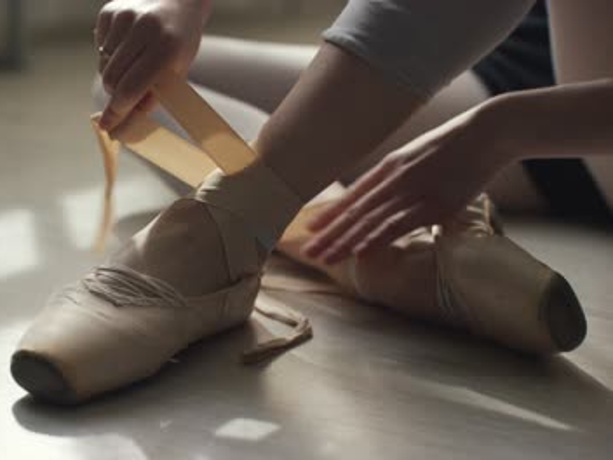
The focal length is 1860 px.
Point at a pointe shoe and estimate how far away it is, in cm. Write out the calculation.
Position in the image: (164, 274)
Edges: (49, 399), (265, 166)
Size in the image = sqrt((265 - 49)^2 + (399 - 166)^2) = 318 px
True size ≈ 19.5 cm
Depth = focal length * true size / size in the image = 1860 * 19.5 / 318 = 114.1 cm
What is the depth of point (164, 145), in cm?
120.5
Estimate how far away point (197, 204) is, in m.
1.160
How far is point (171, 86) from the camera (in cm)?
112.6
